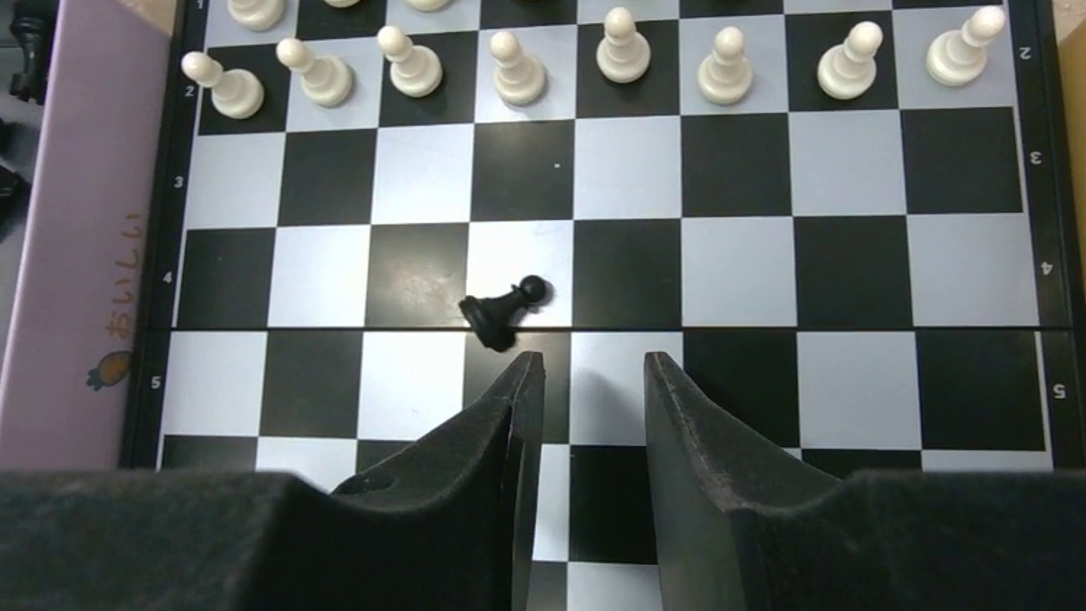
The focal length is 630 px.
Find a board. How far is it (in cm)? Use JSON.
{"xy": [798, 238], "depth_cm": 17.8}
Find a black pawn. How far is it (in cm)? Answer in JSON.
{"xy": [491, 314], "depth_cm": 17.6}
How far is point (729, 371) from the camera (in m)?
0.17
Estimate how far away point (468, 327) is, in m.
0.18
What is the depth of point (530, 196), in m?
0.19
